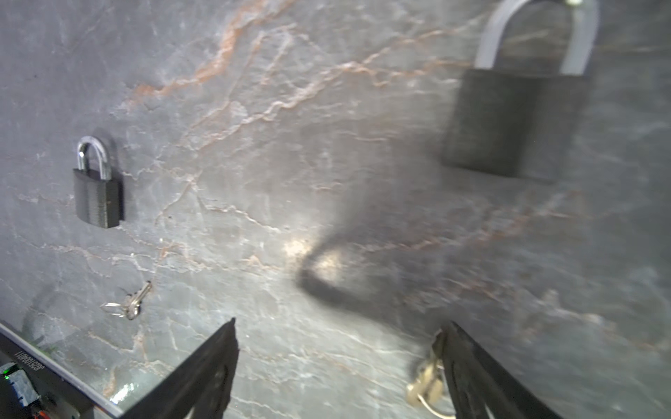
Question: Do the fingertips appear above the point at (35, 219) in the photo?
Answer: No.

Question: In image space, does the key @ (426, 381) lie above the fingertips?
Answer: No.

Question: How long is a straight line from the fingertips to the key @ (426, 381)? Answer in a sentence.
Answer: The key @ (426, 381) lies roughly 46 mm from the fingertips.

